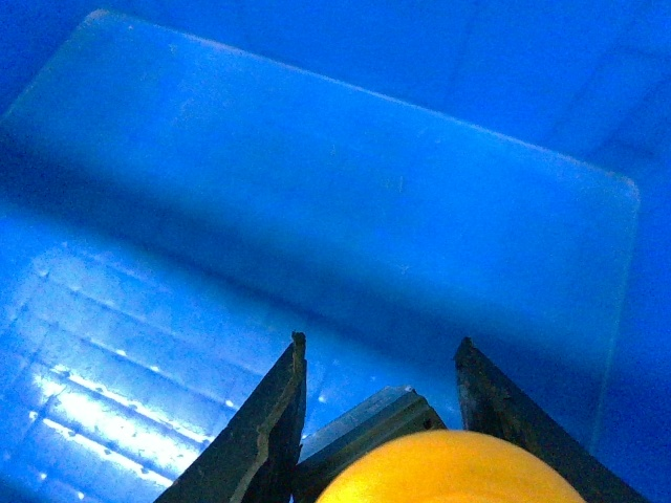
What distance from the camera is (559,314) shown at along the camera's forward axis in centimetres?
23.0

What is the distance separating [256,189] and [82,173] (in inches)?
4.50

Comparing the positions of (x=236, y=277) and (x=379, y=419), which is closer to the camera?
(x=379, y=419)

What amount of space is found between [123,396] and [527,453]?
21.8 centimetres

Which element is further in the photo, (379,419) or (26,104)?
(26,104)

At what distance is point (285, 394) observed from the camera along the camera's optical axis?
7.9cm

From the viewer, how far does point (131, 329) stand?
0.235 metres

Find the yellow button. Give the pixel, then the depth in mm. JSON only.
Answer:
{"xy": [452, 472], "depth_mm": 60}

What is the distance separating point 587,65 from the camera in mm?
197

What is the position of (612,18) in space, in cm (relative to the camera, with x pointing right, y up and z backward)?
(11.3, 10.3, -17.5)

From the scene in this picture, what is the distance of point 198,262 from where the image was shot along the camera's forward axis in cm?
24.8

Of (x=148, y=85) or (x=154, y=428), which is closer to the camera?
(x=154, y=428)

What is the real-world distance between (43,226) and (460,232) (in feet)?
0.830

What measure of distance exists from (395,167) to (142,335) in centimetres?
17.8

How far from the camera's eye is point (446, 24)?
209 millimetres

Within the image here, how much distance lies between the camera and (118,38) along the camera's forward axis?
0.299 metres

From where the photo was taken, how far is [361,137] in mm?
267

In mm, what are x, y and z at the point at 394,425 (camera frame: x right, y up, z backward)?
(11, -35, -91)
